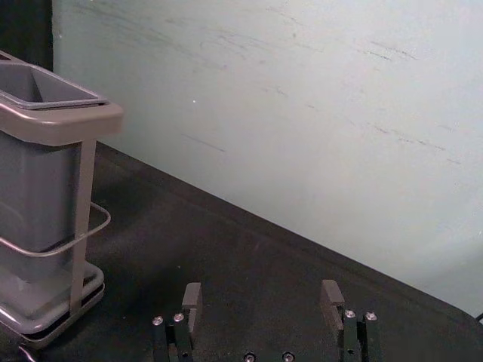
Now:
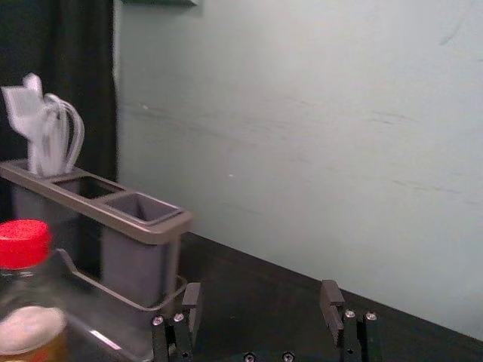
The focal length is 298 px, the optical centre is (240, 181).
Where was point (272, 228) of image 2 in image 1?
[234, 168]
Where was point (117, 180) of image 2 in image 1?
hidden
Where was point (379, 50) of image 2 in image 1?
out of view
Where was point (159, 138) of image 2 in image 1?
[109, 43]
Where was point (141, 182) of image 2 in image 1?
hidden
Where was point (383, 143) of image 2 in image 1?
[374, 83]
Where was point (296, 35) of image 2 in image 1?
out of view
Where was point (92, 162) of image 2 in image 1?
hidden
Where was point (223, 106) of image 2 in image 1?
[192, 11]
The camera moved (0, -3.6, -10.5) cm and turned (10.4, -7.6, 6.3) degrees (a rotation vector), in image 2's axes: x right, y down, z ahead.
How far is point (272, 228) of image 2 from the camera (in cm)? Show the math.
Same point in image 1: (234, 168)
Lens distortion: small
Without the rotation = (234, 168) rotated by (-10.4, 7.6, -6.3) degrees = (275, 221)
Parallax in y = 221 - 228 = -7 px, too small to triangulate
Depth by eye: about 85.6 cm
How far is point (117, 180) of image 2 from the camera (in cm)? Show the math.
Same point in image 1: hidden, so can't triangulate
Depth by eye: about 105.1 cm
